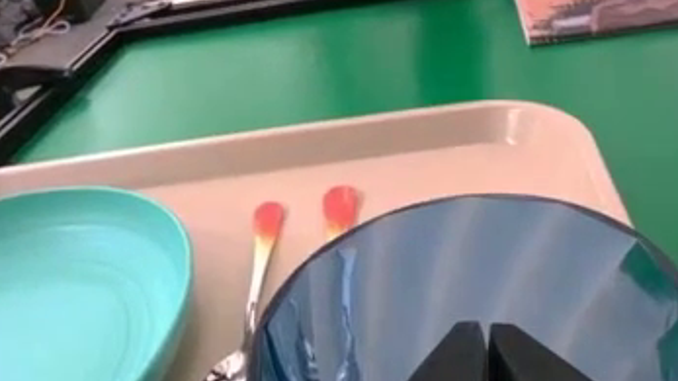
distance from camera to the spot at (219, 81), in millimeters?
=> 795 millimeters
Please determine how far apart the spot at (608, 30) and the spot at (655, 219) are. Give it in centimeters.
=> 39.6 centimeters
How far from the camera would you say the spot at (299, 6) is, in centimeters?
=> 101.9 centimeters
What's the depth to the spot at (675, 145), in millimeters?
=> 469 millimeters
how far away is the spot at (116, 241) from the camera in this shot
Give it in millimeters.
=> 427 millimeters
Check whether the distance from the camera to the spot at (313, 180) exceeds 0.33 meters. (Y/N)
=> Y
